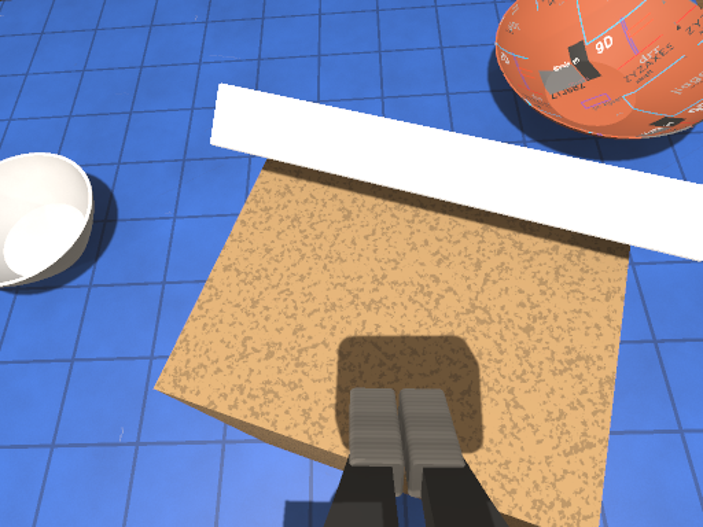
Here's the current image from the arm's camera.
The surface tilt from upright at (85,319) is 90 deg.
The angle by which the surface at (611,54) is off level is 37 deg.
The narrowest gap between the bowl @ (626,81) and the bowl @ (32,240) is 28 cm.
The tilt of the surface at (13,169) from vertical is 25 deg.
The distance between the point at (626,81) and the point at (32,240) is 44 cm.
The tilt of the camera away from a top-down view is 26 deg.
